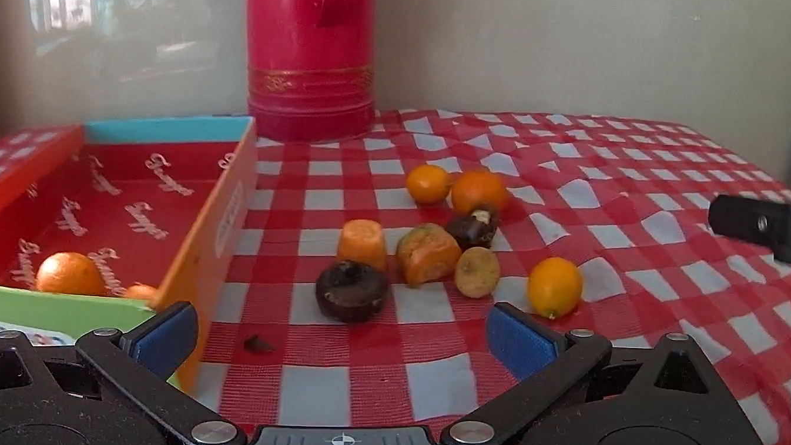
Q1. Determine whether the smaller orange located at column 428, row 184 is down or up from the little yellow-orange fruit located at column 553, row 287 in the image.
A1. up

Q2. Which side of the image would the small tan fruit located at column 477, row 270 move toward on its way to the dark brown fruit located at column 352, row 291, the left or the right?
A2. left

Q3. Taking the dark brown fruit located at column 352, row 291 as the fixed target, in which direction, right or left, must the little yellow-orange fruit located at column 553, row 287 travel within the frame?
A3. left

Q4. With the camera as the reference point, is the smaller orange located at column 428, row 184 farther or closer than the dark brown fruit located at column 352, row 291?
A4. farther

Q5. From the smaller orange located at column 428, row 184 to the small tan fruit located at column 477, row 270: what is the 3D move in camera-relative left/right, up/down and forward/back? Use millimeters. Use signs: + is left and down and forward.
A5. (-8, +49, -101)

